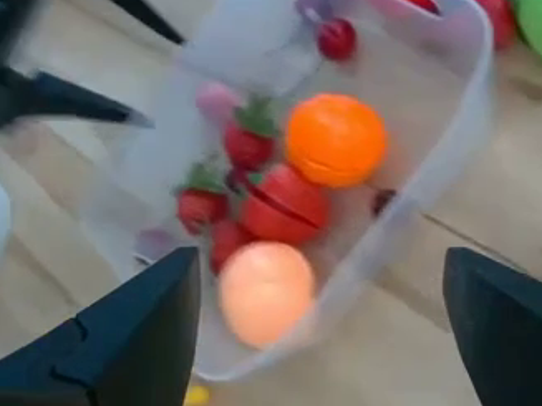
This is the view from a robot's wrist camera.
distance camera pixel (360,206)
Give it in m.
Measured from the camera, pixel (360,206) is 0.299 m away.

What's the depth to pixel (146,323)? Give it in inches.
Pixel (146,323) appears at a camera distance of 2.9 in.

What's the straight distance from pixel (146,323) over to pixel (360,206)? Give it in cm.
The distance of pixel (146,323) from pixel (360,206) is about 23.6 cm.

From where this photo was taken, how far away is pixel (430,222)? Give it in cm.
Pixel (430,222) is at a depth of 27.9 cm.

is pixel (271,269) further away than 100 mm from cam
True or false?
True

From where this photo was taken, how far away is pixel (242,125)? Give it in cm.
Along the camera's viewing axis, pixel (242,125) is 30.5 cm out.

